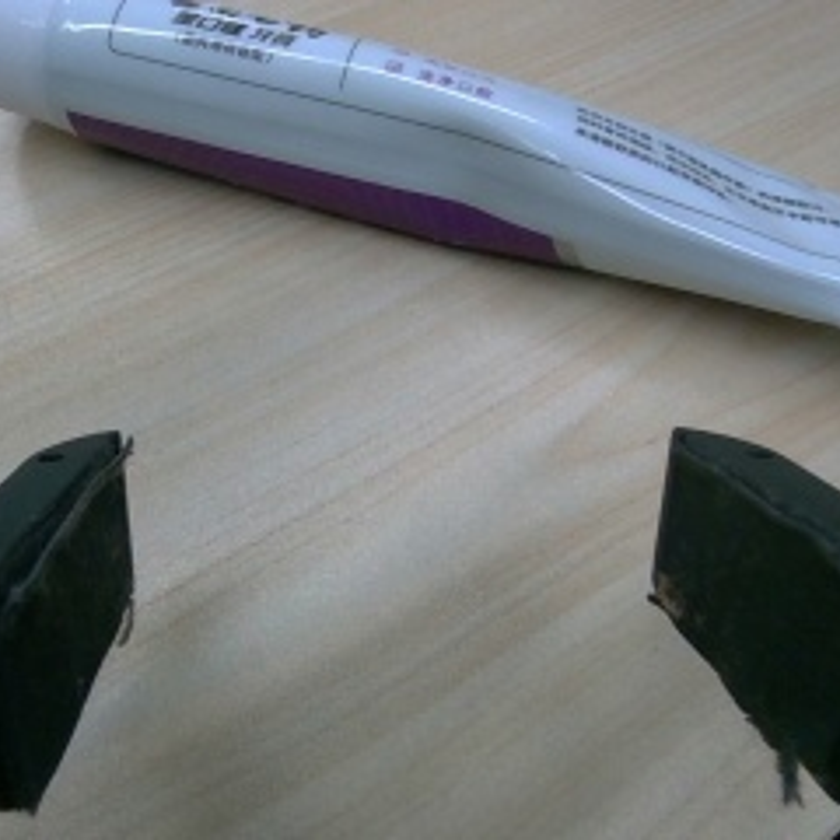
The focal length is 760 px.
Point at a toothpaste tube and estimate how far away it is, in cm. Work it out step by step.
Position in the image: (470, 148)
Edge pixels: (467, 248), (513, 83)
Apparent size = √((513 − 467)² + (248 − 83)²) = 171 px
True size ≈ 3.1 cm
Depth = focal length × true size / apparent size = 760 × 3.1 / 171 = 13.8 cm
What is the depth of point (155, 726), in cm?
11.3
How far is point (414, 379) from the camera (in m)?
0.14
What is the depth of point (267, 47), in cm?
14.1
